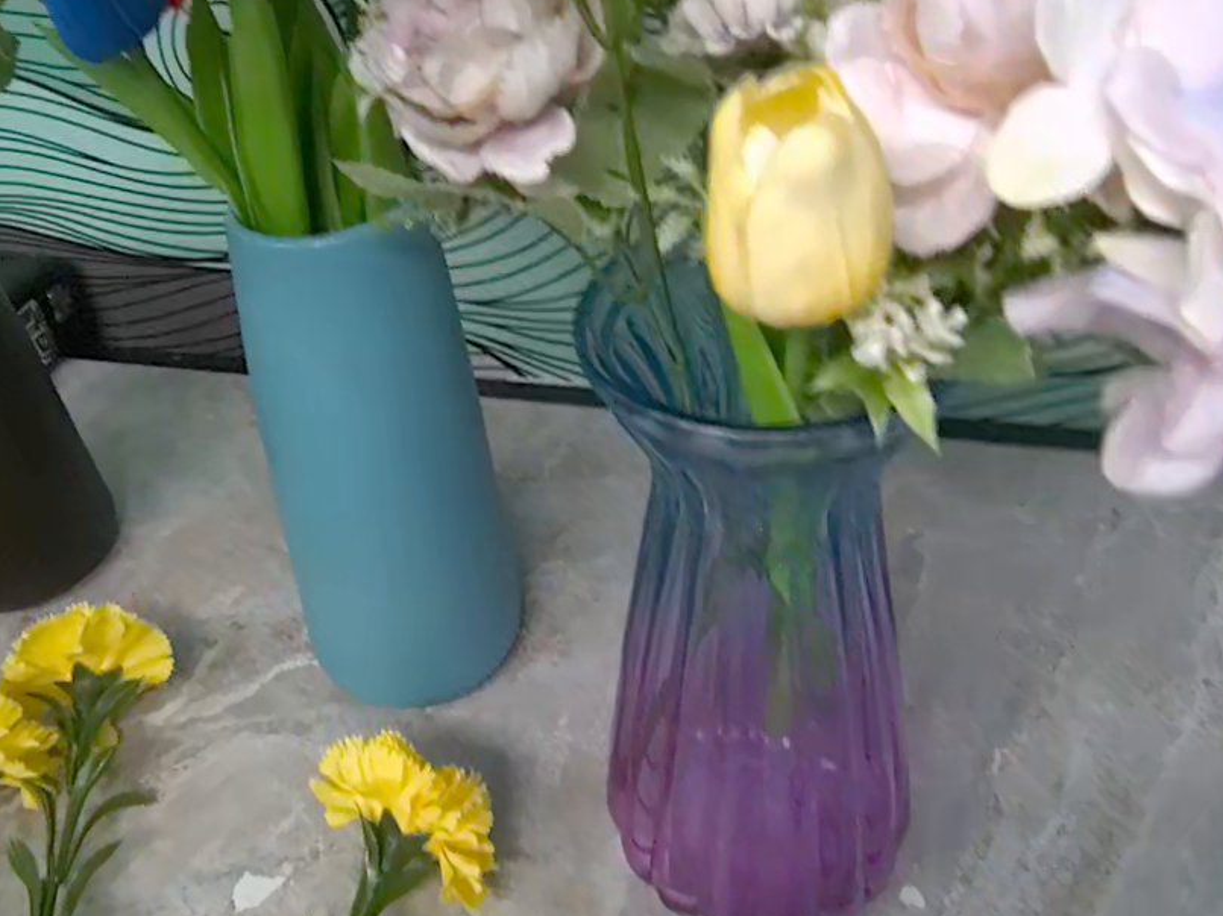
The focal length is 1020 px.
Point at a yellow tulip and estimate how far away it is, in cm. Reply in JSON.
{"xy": [794, 231], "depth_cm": 17.1}
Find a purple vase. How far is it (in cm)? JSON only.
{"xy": [754, 742], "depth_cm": 31.0}
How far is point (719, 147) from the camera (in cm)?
17.4
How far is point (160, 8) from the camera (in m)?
0.315
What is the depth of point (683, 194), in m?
0.247
